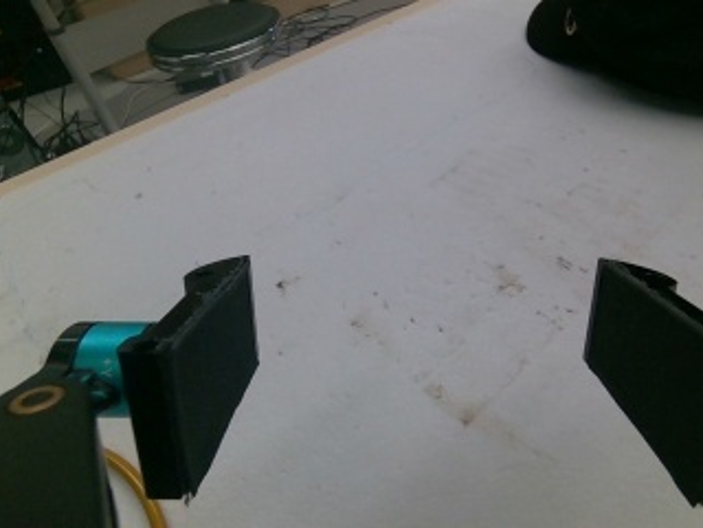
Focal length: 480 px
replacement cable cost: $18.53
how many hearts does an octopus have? an octopus has three hearts.
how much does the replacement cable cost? the replacement cable costs $18.53.
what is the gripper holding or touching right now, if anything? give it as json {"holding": null, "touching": null}
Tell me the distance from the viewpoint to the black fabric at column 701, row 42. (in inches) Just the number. 11.5
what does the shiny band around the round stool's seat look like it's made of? shiny metal, maybe chrome
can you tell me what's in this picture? a robot gripper with two black jaws is open over a white, smudged tabletop, with a black object at the top right and a round stool and tangled cables on the floor behind.
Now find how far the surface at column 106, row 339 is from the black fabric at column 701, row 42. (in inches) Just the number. 14.7
